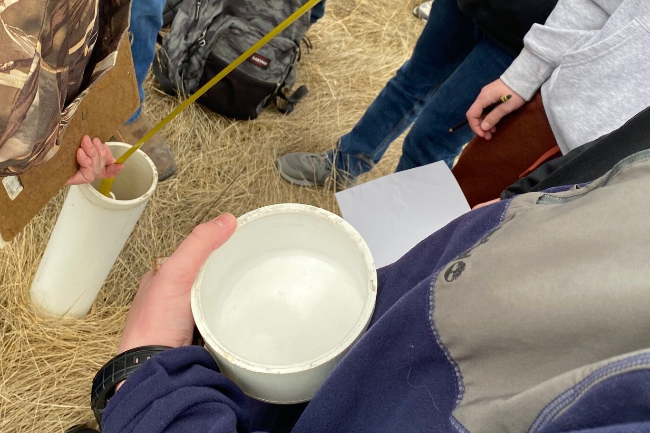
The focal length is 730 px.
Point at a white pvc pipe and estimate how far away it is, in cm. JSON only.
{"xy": [91, 236], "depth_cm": 80.1}
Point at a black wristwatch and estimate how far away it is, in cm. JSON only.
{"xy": [119, 375], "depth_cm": 53.7}
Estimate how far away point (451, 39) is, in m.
1.047
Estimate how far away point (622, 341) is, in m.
0.386
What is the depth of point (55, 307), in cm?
92.2
